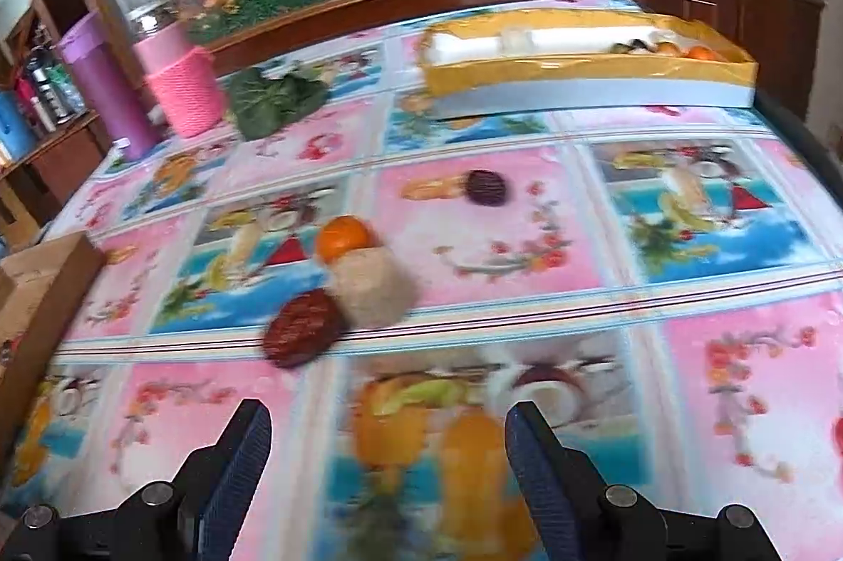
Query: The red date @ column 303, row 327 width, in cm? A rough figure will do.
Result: ~3 centimeters
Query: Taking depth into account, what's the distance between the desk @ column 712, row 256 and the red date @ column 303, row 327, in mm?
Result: ~208 millimeters
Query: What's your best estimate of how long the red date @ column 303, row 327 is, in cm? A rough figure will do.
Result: ~4 centimeters
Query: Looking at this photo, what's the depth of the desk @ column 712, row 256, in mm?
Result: ~179 millimeters
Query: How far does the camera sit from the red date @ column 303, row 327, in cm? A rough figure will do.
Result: ~19 centimeters
